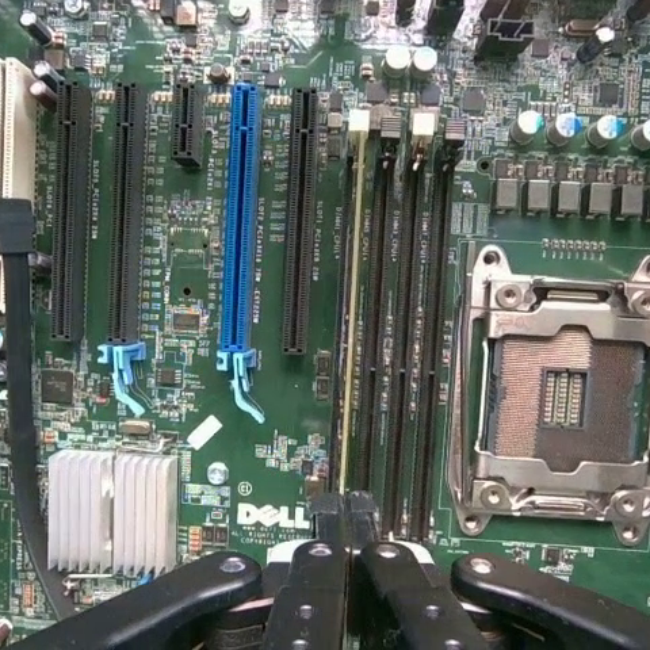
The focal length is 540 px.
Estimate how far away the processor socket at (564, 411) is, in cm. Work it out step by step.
Real size ≈ 8.3 cm
Opposite edges: (558, 517), (572, 279)
Size in pixels = √((572 - 558)² + (517 - 279)²) = 238 px
Distance = focal length · real size / size in pixels = 540 · 8.3 / 238 = 18.8 cm
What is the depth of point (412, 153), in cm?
17.7
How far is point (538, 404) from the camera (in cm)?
18.6
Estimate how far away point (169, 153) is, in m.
0.190
